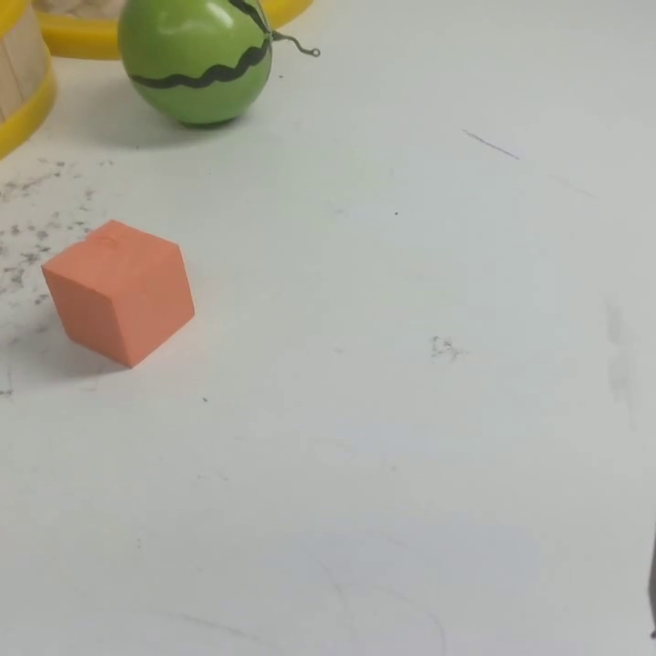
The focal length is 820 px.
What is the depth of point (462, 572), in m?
0.24
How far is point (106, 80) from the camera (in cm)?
48.2
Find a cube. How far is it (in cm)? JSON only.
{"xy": [116, 276], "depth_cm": 29.1}
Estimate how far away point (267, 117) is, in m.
0.44
